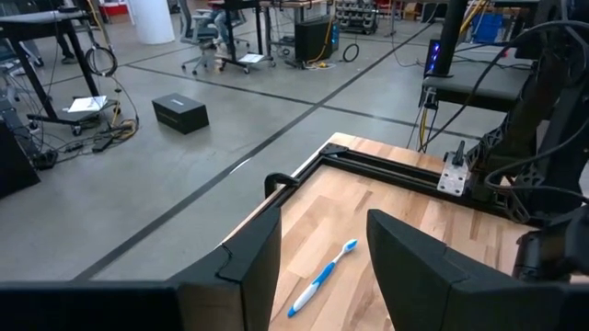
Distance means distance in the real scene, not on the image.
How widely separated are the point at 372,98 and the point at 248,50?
7.760 feet

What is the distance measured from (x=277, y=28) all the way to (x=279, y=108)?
2519mm

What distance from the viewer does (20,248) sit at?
1.659 metres

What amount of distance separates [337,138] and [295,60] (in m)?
3.942

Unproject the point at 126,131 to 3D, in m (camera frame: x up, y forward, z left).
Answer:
(0.351, 2.796, 1.611)

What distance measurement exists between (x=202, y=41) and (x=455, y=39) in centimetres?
423.8

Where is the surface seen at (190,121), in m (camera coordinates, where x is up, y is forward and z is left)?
(0.428, 2.747, 0.989)

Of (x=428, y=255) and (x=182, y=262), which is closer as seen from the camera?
(x=428, y=255)

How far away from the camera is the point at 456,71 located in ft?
3.061

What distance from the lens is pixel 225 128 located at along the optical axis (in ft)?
9.355

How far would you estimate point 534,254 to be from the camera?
37.3 centimetres

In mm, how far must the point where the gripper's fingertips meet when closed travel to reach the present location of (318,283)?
404

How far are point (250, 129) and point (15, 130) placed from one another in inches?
69.08

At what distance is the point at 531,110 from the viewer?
0.458 meters

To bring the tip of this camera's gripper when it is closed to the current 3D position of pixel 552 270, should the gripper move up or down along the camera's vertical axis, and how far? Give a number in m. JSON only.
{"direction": "down", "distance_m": 0.102}

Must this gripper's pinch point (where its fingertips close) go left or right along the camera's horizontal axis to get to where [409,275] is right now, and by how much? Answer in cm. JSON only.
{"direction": "right", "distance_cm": 1.8}

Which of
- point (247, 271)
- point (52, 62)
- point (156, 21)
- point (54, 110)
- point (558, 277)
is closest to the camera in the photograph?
point (247, 271)

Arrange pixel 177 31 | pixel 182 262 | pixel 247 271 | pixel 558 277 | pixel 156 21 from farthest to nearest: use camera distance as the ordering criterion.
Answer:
pixel 177 31
pixel 156 21
pixel 182 262
pixel 558 277
pixel 247 271

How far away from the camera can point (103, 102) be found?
298.1 cm

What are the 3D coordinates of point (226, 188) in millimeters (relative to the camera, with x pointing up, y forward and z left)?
(-144, 2071, 488)

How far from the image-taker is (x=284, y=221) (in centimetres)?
60.6

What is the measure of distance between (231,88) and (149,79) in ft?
4.148

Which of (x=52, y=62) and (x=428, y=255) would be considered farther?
(x=52, y=62)

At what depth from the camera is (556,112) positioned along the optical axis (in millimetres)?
379

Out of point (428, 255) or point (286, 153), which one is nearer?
point (428, 255)

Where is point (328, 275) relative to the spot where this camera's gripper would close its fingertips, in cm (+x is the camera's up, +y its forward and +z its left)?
(-15.9, 38.4, -4.1)

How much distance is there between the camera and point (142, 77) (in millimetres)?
4132
